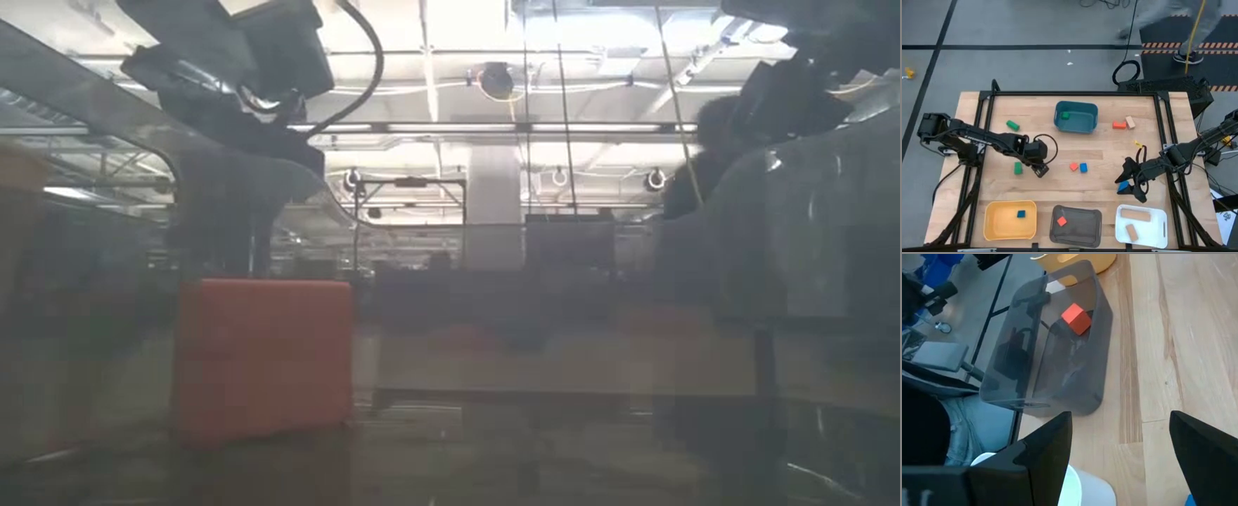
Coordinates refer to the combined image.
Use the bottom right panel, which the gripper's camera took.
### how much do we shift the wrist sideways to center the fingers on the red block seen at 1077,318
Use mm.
40mm to the left.

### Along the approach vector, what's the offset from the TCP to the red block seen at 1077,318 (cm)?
24.4cm.

